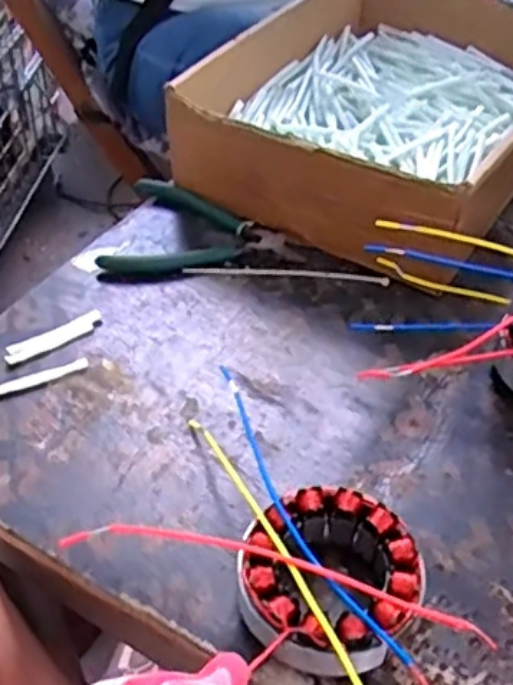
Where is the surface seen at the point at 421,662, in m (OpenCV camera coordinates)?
(0.079, 0.153, 0.380)

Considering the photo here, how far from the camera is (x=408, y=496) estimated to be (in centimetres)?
44.8

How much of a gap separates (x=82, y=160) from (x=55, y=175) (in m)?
0.07

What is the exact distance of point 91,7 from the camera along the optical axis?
110.6cm

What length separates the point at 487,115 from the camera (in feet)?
2.20

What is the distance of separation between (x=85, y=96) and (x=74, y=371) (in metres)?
0.75

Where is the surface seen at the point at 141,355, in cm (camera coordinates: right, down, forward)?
(-7.5, 0.9, 52.4)

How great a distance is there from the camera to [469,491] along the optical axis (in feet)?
1.49

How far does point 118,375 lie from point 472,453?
22.3cm

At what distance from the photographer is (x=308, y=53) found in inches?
29.20

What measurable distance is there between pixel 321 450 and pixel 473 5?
1.635 ft

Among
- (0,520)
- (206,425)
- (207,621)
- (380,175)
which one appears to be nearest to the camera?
(207,621)

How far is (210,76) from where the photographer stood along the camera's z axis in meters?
0.62

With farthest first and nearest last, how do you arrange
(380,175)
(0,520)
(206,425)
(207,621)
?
1. (380,175)
2. (206,425)
3. (0,520)
4. (207,621)

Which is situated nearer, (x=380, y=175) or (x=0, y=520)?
(x=0, y=520)

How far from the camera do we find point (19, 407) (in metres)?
0.49

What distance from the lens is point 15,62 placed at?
1.32 m

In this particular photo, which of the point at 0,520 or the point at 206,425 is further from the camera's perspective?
the point at 206,425

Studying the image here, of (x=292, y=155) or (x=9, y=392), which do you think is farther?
(x=292, y=155)

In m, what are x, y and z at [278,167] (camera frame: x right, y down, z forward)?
(0.015, -0.126, 0.579)

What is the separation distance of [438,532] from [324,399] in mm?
110

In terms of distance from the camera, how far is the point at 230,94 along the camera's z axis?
25.95 inches

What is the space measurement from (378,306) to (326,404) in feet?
0.33
